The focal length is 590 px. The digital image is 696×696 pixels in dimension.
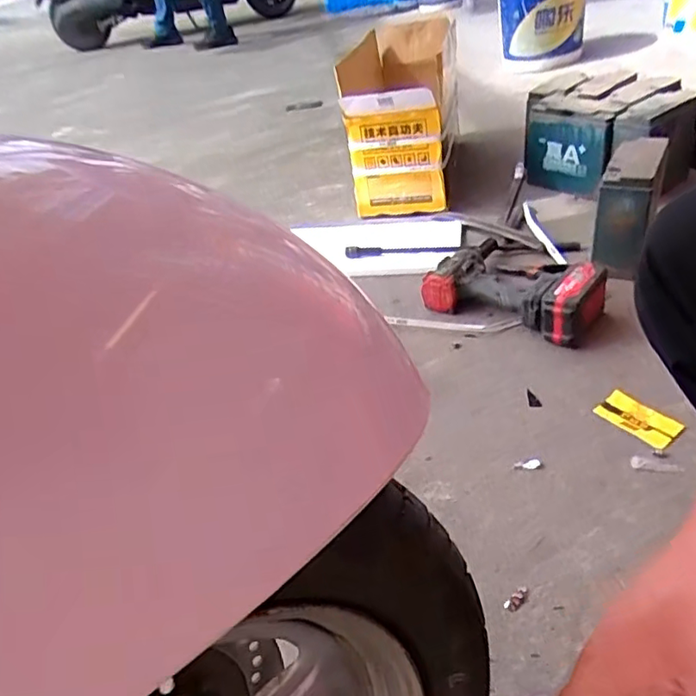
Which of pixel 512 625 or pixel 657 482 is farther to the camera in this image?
pixel 657 482

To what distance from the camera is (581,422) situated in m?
0.704

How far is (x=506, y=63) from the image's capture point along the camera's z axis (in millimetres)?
1589

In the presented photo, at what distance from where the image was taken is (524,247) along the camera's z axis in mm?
985

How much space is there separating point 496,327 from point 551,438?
21.5 centimetres

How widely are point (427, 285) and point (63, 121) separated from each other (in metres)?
1.767

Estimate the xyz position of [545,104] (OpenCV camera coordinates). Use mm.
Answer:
(358, -441, 1076)

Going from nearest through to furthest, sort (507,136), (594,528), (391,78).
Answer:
(594,528), (391,78), (507,136)

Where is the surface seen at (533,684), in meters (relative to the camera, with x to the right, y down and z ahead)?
(0.151, 0.273, 0.482)

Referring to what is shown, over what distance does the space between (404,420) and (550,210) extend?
37.71 inches

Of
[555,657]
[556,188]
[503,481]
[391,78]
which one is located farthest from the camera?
[391,78]

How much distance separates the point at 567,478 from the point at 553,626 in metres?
0.173

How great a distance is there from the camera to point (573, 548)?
58.1 cm

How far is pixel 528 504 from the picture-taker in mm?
629

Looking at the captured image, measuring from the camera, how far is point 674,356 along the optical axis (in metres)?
0.374

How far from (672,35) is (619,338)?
118.2 centimetres

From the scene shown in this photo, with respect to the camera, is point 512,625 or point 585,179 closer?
point 512,625

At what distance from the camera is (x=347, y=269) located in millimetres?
1031

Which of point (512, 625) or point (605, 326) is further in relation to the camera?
point (605, 326)

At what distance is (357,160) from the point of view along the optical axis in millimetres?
1094

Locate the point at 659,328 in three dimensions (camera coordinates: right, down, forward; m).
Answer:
(0.196, -0.012, 0.375)

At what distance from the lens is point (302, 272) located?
0.781 ft

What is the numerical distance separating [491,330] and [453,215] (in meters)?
0.326
